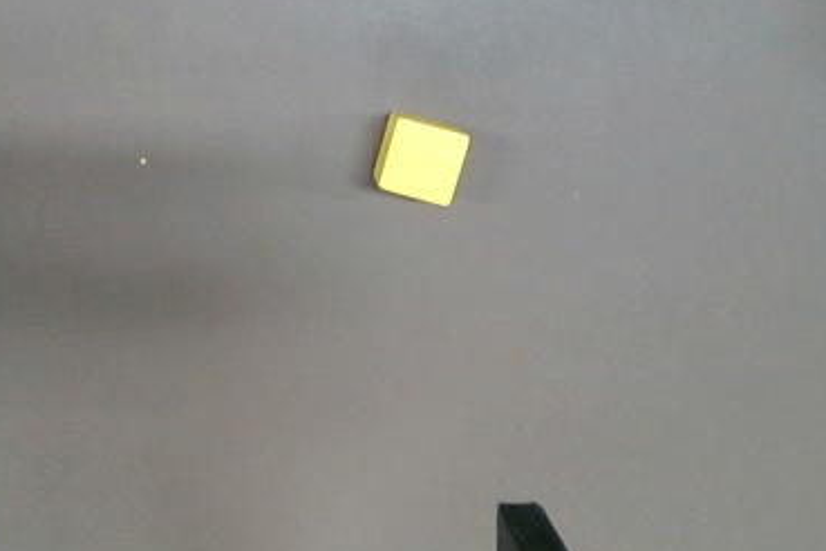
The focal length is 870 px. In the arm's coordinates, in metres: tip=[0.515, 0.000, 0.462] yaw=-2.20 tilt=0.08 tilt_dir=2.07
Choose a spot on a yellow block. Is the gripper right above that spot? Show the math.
Yellow block: at (421, 153)
Where the gripper would land: (300, 170)
Offset right in the picture ≈ 0.082 m
Offset up in the picture ≈ 0.016 m
Picture right, in the arm's axes = (cos(yaw), sin(yaw)) = (cos(-2.20), sin(-2.20)) = (-0.589, -0.808)
Picture up, in the arm's axes = (-sin(yaw), cos(yaw)) = (0.808, -0.589)
Move = offset right * picture right + offset up * picture up = 0.082 * (-0.589, -0.808) + 0.016 * (0.808, -0.589) = (-0.035, -0.076) m
Target = tip + move = (0.515, 0.000) + (-0.035, -0.076) = (0.480, -0.076) m
Length of the move = sqrt((-0.035)^2 + (-0.076)^2) = 0.084 m
Lined up (within 0.02 m)? 0.084 >= 0.02, so no
